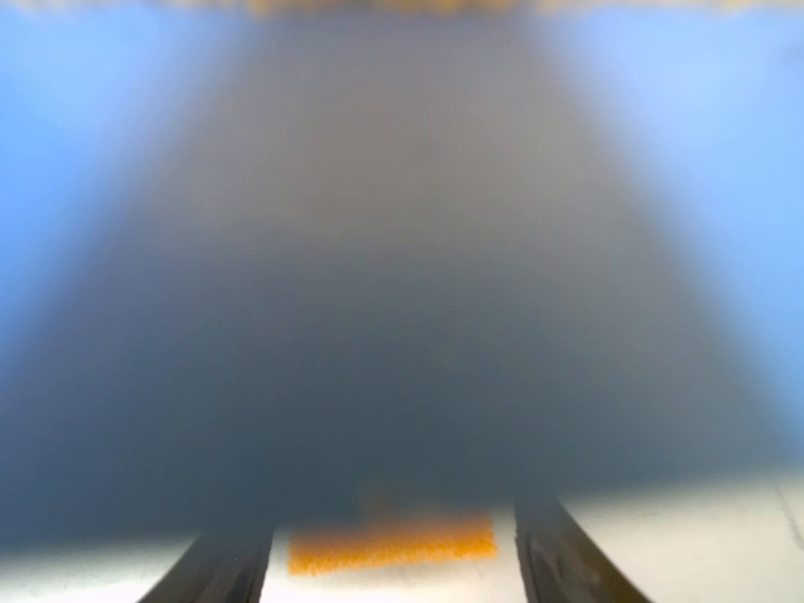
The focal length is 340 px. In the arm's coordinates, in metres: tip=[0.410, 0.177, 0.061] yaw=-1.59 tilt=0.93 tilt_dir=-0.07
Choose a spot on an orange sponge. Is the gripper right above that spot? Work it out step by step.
Orange sponge: at (391, 548)
Spot straight below the gripper: (389, 487)
Offset right in the picture ≈ 0.001 m
Offset up in the picture ≈ -0.020 m
Picture right, in the arm's axes = (cos(yaw), sin(yaw)) = (cos(-1.59), sin(-1.59)) = (-0.019, -1.000)
Picture up, in the arm's axes = (-sin(yaw), cos(yaw)) = (1.000, -0.019)
Move = offset right × picture right + offset up × picture up = 0.001 × (-0.019, -1.000) + (-0.020) × (1.000, -0.019) = (-0.020, -0.001) m
Target = tip + move = (0.410, 0.177) + (-0.020, -0.001) = (0.390, 0.176) m
Distance to move = √((-0.020)² + (-0.001)²) = 0.02002 m
Lined up (within 0.02 m)? 0.02002 ≥ 0.02, so no
